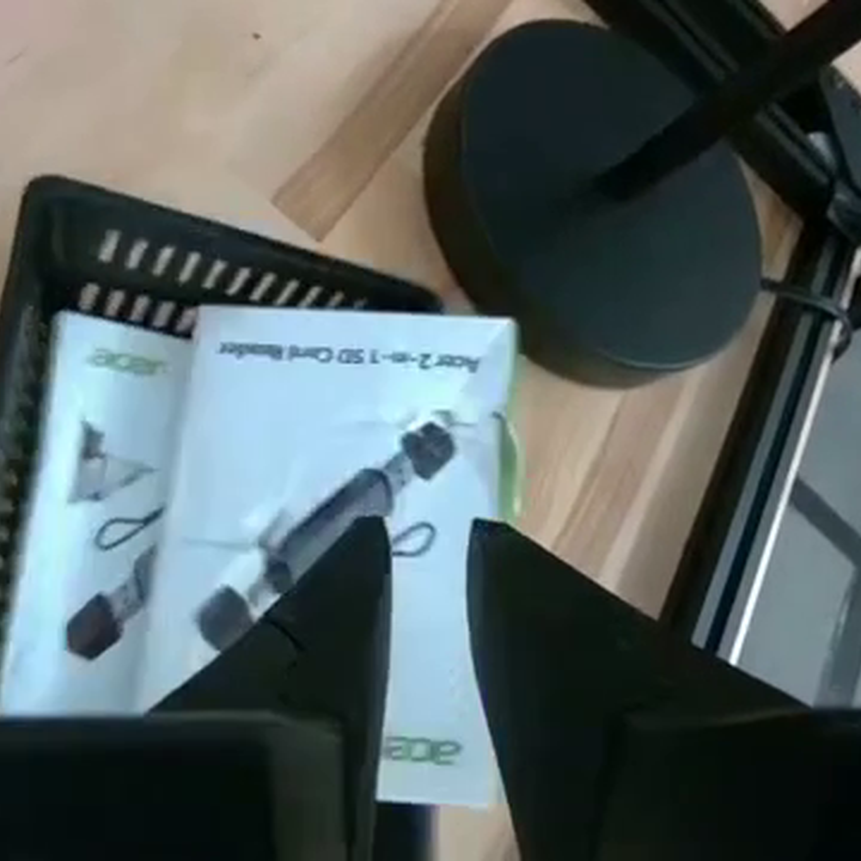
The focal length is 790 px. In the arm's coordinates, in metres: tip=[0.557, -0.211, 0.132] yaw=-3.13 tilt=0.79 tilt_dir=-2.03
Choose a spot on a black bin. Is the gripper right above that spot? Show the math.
Black bin: pixel (29, 359)
Where the gripper would land: (212, 626)
Offset right in the picture: about -0.057 m
Offset up in the picture: about 0.058 m
Picture right, in the arm's axes = (cos(yaw), sin(yaw)) = (cos(-3.13), sin(-3.13)) = (-1.000, -0.012)
Picture up, in the arm's axes = (-sin(yaw), cos(yaw)) = (0.012, -1.000)
Move = offset right * picture right + offset up * picture up = -0.057 * (-1.000, -0.012) + 0.058 * (0.012, -1.000) = (0.058, -0.057) m
Target = tip + move = (0.557, -0.211) + (0.058, -0.057) = (0.615, -0.268) m
Distance to move = sqrt(0.058^2 + (-0.057)^2) = 0.081 m
Lined up (within 0.02 m)? 0.081 >= 0.02, so no
